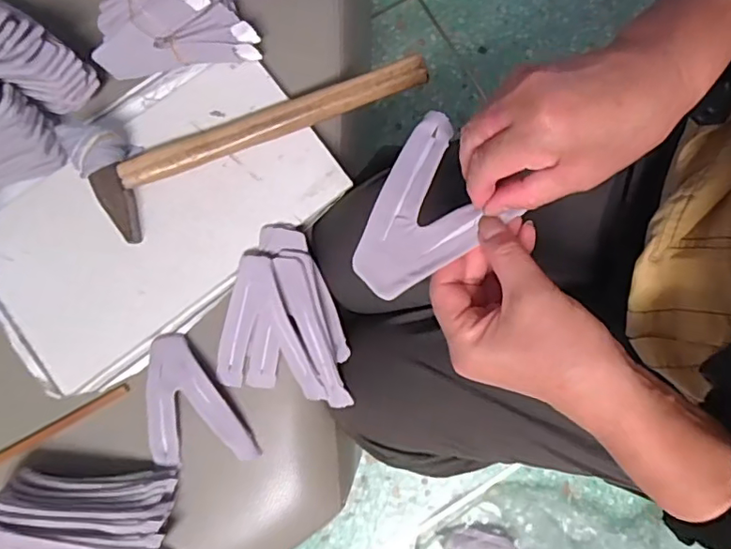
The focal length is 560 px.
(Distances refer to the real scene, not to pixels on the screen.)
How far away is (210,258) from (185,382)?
0.341 feet

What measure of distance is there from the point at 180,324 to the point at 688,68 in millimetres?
428

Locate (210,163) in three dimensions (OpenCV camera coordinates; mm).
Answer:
(-133, -99, 499)

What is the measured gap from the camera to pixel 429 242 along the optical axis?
1.018 ft

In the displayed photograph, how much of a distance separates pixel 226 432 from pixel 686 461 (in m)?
0.36

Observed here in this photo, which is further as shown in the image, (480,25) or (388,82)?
(480,25)

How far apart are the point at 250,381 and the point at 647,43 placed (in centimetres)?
39.6

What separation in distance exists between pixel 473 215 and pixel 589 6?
81.4cm

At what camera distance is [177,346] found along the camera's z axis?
0.50 m

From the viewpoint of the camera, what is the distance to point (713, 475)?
0.26m

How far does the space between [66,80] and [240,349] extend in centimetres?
26.7

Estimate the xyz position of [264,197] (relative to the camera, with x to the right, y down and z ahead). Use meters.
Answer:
(-0.087, -0.070, 0.500)

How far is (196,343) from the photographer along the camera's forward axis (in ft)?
1.65

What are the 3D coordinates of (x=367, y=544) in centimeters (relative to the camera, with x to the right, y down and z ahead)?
(0.9, 38.3, 85.9)

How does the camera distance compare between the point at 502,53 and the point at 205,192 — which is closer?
the point at 205,192

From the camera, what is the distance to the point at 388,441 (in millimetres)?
483

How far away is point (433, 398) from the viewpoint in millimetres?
438

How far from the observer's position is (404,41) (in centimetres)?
90.8

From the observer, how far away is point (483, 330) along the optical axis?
0.29 m

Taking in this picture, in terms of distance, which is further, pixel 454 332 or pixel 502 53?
pixel 502 53

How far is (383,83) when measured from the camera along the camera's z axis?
1.587 ft

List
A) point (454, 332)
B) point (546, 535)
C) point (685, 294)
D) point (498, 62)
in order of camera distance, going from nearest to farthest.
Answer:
1. point (454, 332)
2. point (685, 294)
3. point (546, 535)
4. point (498, 62)

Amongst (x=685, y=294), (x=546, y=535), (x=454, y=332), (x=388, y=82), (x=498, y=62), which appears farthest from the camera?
(x=498, y=62)
